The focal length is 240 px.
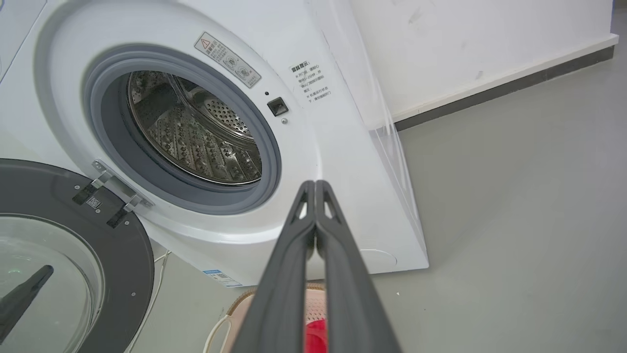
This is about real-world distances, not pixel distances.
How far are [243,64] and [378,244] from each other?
0.399 m

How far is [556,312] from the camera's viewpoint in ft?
1.251

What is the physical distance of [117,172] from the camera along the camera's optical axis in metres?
0.486

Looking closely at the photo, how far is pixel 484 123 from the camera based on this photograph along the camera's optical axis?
76.8 cm

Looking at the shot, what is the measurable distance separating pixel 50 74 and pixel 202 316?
2.526 ft

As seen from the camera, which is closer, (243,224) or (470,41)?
(243,224)

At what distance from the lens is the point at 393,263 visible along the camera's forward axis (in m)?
0.523

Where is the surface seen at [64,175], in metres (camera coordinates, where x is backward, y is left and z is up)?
(-0.429, 0.456, -0.003)

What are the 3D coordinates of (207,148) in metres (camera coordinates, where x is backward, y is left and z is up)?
(-0.792, 0.338, 0.083)

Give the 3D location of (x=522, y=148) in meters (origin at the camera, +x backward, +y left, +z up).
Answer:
(-0.634, -0.575, 0.067)

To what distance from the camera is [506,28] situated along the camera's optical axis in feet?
2.235

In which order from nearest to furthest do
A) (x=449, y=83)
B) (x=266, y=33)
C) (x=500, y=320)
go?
(x=266, y=33) → (x=500, y=320) → (x=449, y=83)

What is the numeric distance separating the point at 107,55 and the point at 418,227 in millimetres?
613

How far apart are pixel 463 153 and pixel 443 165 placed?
0.073 meters

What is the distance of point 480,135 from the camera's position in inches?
29.13

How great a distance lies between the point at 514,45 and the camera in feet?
2.313

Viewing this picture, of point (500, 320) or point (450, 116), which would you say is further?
point (450, 116)

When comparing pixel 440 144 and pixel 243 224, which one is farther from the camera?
pixel 440 144

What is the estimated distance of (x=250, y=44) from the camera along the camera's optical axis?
26.2cm

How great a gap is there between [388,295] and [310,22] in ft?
1.831

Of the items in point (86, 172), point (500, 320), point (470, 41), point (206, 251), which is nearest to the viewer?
point (500, 320)

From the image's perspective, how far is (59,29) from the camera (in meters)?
0.296

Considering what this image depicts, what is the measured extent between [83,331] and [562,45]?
139.4 cm
